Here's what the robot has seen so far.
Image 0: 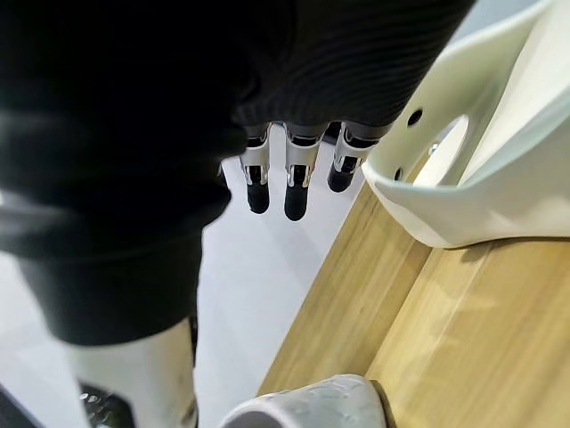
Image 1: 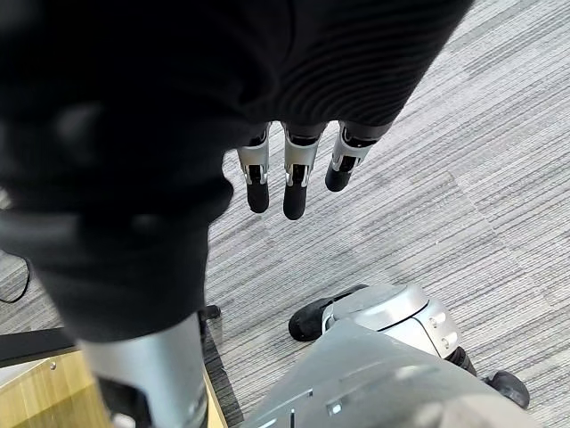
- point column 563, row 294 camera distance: 0.435 m.
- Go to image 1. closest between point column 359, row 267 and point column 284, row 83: Point column 284, row 83.
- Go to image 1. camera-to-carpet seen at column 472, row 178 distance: 0.497 m.
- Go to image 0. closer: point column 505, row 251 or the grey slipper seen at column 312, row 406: Point column 505, row 251.
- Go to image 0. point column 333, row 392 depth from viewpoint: 0.170 m.
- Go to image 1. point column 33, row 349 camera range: 0.260 m.
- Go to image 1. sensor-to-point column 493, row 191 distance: 0.485 m.
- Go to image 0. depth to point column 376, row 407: 0.144 m.
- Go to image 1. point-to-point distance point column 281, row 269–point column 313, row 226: 0.111 m.
